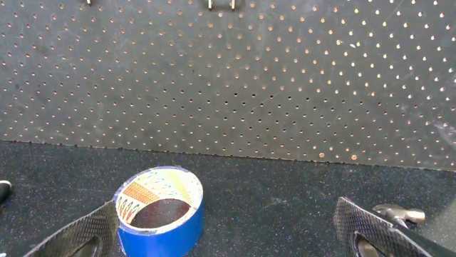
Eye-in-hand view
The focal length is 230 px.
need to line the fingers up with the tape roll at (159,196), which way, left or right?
Left.

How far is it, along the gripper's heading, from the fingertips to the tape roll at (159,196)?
13.5 cm.

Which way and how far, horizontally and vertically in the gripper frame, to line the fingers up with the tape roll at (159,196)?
Left: 8.4 cm, down: 12.9 cm.

